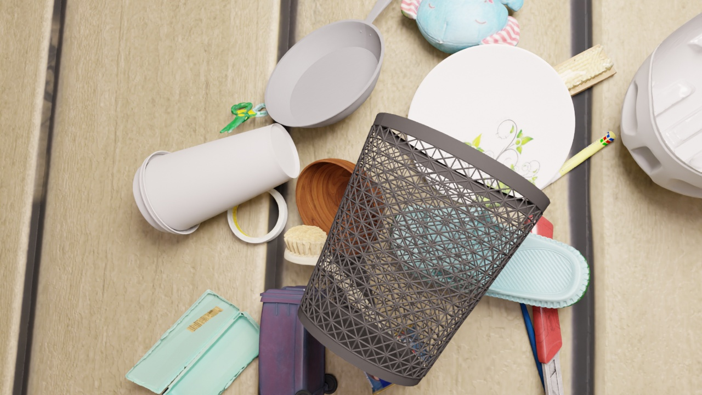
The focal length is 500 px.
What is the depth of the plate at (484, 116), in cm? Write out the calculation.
Edges: (425, 76), (569, 153)
Physical span parallel to the image plane: about 23.5 cm
Apparent span = sqrt((569 - 425)^2 + (153 - 76)^2) = 163 px
Depth = focal length * physical span / apparent span = 500 * 23.5 / 163 = 72.1 cm
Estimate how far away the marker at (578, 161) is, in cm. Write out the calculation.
Edges: (543, 186), (615, 135)
Physical span parallel to the image plane: about 12.6 cm
Apparent span = sqrt((615 - 543)^2 + (186 - 135)^2) = 88 px
Depth = focal length * physical span / apparent span = 500 * 12.6 / 88 = 71.6 cm
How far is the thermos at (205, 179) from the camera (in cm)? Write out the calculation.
Edges: (135, 201), (299, 162)
Physical span parallel to the image plane: about 24.7 cm
Apparent span = sqrt((299 - 135)^2 + (201 - 162)^2) = 169 px
Depth = focal length * physical span / apparent span = 500 * 24.7 / 169 = 73.1 cm
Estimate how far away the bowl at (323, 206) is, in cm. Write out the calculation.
Edges: (347, 160), (347, 255)
Physical span parallel to the image plane: about 13.9 cm
Apparent span = 255 - 160 = 95 px
Depth = focal length * physical span / apparent span = 500 * 13.9 / 95 = 73.2 cm
